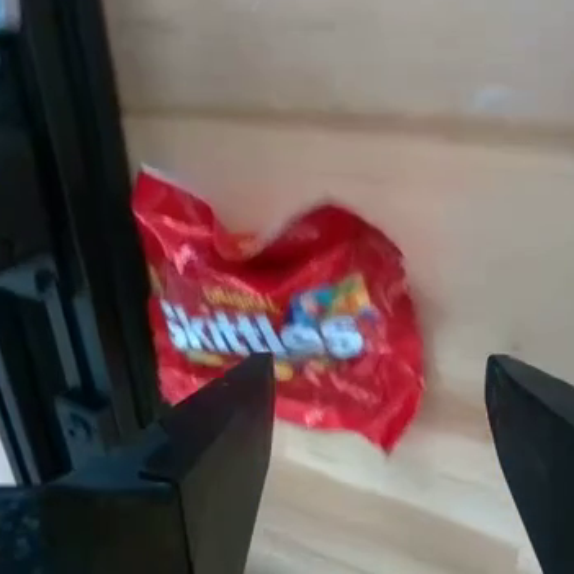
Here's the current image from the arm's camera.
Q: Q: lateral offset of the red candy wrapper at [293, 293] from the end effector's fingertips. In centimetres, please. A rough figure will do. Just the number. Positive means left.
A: 2
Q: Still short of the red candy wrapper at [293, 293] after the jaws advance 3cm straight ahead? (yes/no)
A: No
